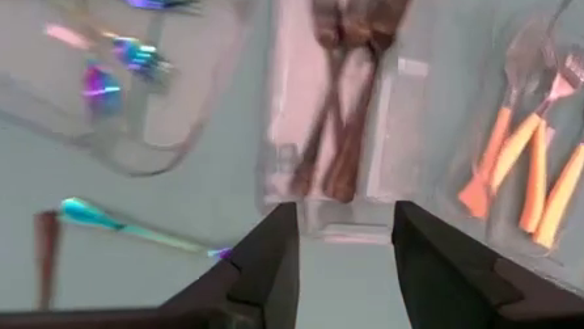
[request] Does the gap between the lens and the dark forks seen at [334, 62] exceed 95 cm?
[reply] No.
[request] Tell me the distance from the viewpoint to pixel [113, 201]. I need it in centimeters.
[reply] Roughly 37.5 cm.
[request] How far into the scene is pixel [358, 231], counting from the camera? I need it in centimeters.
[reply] Roughly 40.7 cm.
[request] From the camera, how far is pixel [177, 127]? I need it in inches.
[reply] Roughly 14.9 in.
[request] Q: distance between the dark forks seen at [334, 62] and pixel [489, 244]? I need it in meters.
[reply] Roughly 0.238 m.
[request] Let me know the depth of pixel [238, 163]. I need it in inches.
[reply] Roughly 15.3 in.
